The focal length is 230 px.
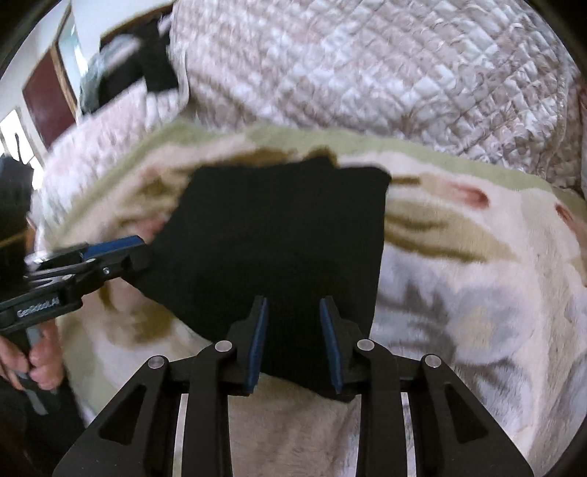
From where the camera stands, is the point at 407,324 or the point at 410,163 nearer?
the point at 407,324

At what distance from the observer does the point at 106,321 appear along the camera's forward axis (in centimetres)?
16.0

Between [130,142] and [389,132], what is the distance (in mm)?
488

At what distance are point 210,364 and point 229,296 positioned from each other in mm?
89

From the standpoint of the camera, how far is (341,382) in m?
0.064

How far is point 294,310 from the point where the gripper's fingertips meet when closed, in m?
0.014

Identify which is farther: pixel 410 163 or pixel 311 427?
pixel 410 163

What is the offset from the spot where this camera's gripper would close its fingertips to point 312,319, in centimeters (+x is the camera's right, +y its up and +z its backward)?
(1.2, -1.1, -0.8)

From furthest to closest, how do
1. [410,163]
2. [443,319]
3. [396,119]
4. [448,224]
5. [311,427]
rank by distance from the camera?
[396,119] → [410,163] → [448,224] → [443,319] → [311,427]

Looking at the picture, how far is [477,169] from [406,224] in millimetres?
175

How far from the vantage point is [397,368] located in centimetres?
6.1

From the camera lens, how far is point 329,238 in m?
0.171

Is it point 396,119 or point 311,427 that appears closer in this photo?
point 311,427

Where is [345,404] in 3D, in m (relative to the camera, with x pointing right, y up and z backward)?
(0.032, -0.095, -0.107)

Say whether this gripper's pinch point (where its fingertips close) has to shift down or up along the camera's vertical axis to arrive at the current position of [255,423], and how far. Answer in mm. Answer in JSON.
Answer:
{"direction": "down", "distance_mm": 73}

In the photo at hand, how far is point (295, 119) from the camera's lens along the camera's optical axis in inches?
14.28

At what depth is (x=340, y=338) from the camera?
8.4 cm

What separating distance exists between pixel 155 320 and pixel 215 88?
1.442 ft

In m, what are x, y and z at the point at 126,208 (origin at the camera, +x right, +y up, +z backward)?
(-0.240, 0.053, -0.259)

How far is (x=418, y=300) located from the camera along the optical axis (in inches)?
5.54

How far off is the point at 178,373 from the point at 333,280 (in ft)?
0.370

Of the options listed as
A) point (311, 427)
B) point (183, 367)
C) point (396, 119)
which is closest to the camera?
point (183, 367)

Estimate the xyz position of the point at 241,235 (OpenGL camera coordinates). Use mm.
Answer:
(-41, 8, -179)

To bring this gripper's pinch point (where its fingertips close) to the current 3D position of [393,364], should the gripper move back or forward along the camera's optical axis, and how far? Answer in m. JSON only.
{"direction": "back", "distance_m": 0.066}

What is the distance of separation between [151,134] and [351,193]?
16.80 inches

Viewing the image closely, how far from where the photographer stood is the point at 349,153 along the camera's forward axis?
0.275 meters

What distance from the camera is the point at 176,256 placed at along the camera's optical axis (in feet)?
0.571
